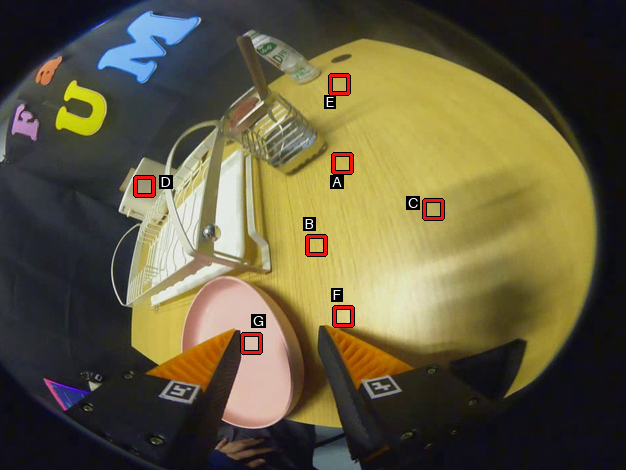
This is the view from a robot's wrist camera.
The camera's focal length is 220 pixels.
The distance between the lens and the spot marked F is 6.7 inches.
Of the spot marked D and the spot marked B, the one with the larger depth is the spot marked D.
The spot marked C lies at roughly 6.2 inches from the camera.
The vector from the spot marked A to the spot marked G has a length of 9.4 inches.
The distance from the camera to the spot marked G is 7.8 inches.
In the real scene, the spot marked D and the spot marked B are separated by 24.5 inches, point to point.
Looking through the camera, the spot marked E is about 11.2 inches away.
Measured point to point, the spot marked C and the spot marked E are 11.7 inches apart.
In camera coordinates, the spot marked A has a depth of 8.8 inches.
